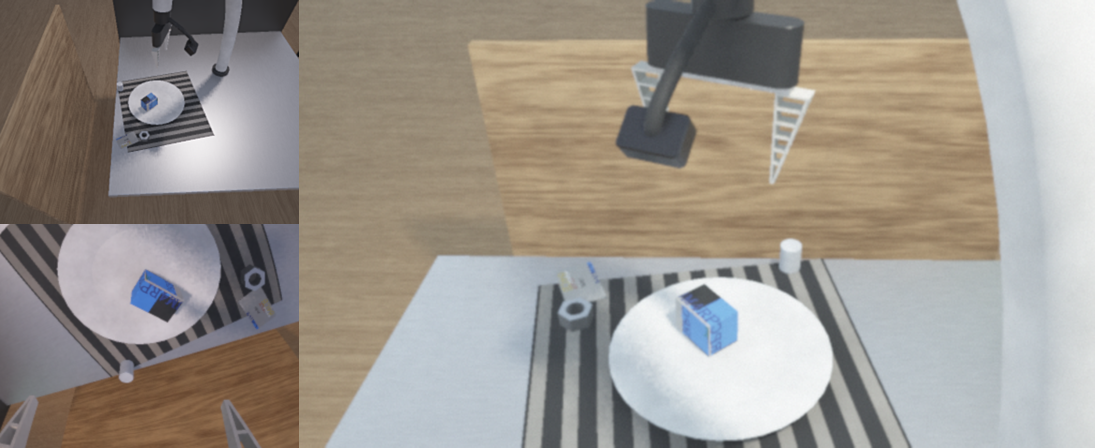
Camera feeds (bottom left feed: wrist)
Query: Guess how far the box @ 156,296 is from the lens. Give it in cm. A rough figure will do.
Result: 31
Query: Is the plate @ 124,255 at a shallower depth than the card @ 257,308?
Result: yes
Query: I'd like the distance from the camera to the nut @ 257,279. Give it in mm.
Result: 345
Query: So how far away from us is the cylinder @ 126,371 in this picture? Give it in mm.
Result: 425
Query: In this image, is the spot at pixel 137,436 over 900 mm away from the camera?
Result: no
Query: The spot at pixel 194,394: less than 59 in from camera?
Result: yes
